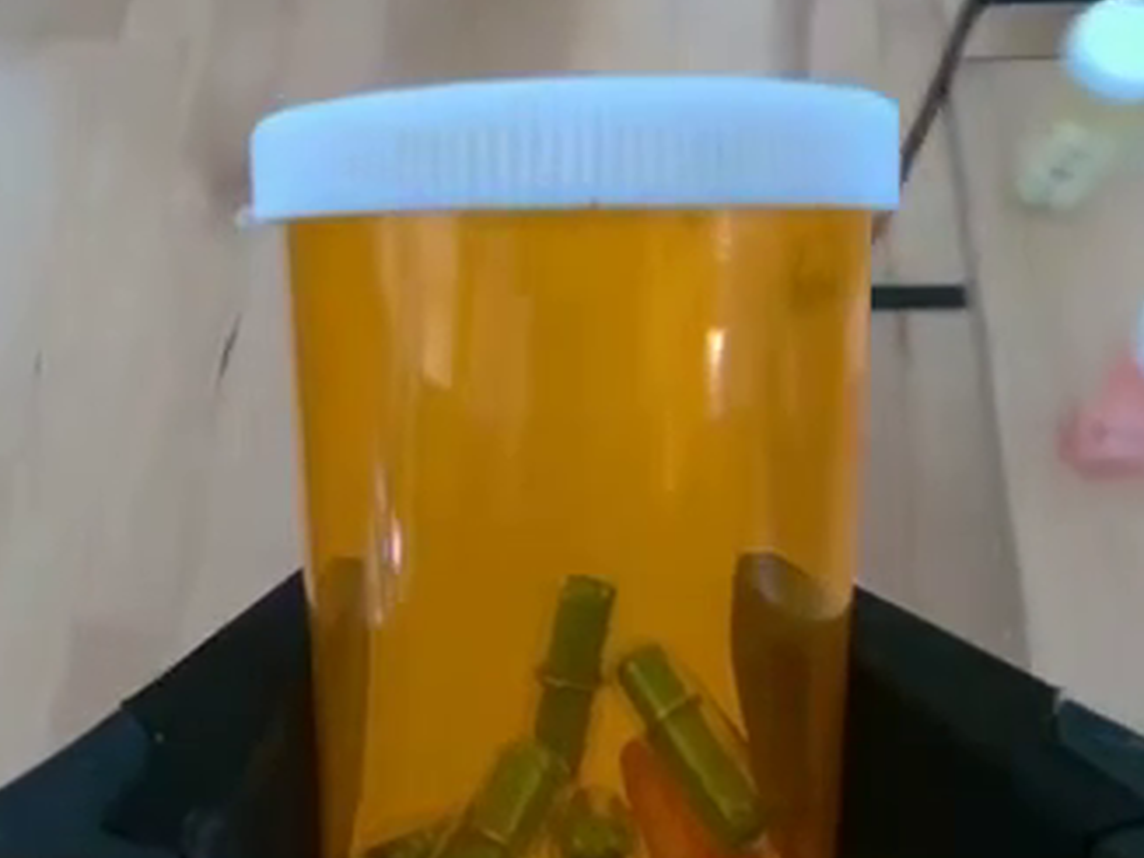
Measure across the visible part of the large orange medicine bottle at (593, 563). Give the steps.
True size ≈ 3.9 cm
Endpoints: (306, 563), (851, 563)
Size in pixels = 851 − 306 = 545 px
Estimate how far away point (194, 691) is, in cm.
7.3
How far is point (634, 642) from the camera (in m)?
0.074
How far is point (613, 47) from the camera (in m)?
0.550
